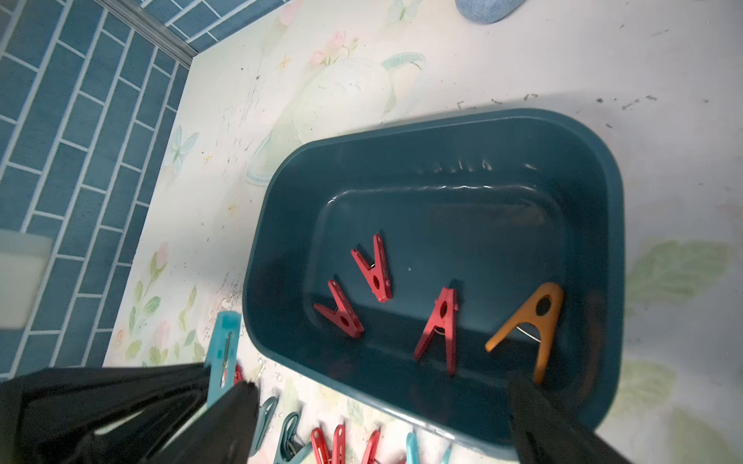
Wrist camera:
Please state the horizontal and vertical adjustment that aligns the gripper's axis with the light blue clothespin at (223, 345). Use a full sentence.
Aligning the claw with the light blue clothespin at (223, 345) in gripper coordinates takes 9.3 cm to the left and 3.6 cm down.
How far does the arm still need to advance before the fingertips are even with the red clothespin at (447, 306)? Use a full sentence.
Ignoring sideways offset, the red clothespin at (447, 306) is ahead of the fingertips along the tool axis by 8.9 cm.
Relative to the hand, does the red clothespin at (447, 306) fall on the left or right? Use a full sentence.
The side of the gripper that the red clothespin at (447, 306) is on is the right.
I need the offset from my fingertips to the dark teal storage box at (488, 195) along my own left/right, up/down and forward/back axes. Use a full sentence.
In gripper coordinates, the offset from the fingertips to the dark teal storage box is 8.8 cm to the right, 2.5 cm up and 13.7 cm forward.
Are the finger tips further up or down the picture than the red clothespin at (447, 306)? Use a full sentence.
In the picture, the finger tips appear further down.
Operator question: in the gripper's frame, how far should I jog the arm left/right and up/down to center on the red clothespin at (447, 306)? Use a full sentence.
In the tool frame, pointing the fingers straight at the red clothespin at (447, 306) calls for a shift of 5.2 cm to the right and 3.9 cm down.
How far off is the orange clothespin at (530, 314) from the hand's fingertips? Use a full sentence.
The orange clothespin at (530, 314) is located 12.1 cm from the end effector's fingertips.
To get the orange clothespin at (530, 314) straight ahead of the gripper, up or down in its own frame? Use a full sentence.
To aim directly at the orange clothespin at (530, 314), the end effector must shift, in its own frame, down.
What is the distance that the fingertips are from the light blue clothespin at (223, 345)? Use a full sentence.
Measured from the fingertips, the light blue clothespin at (223, 345) is 11.2 cm away.
